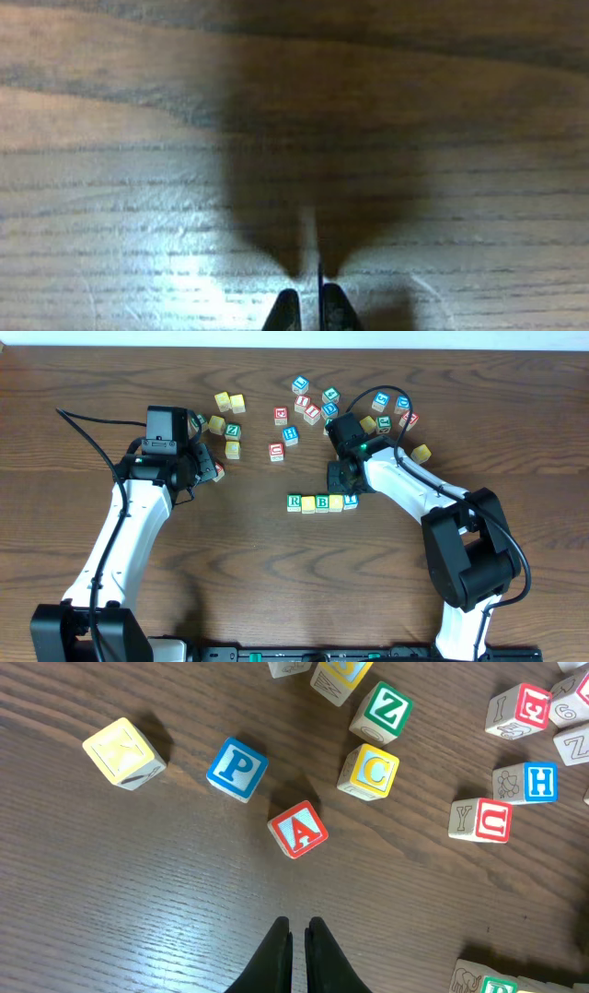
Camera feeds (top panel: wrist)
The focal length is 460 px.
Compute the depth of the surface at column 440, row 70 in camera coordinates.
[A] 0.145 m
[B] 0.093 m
[B] 0.093 m
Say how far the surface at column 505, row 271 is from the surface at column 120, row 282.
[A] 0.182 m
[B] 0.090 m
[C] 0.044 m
[B] 0.090 m
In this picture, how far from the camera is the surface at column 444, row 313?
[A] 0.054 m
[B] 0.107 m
[B] 0.107 m
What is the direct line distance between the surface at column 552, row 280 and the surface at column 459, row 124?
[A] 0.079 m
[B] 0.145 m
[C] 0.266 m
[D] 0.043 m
[D] 0.043 m
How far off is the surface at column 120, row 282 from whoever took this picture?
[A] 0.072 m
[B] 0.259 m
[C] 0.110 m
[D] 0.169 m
[C] 0.110 m
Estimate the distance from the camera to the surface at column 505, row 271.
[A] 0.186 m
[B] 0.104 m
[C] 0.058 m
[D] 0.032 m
[B] 0.104 m
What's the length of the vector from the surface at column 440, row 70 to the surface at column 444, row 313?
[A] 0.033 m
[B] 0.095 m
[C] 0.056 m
[C] 0.056 m
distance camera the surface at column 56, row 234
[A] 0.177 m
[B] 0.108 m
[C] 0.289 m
[B] 0.108 m
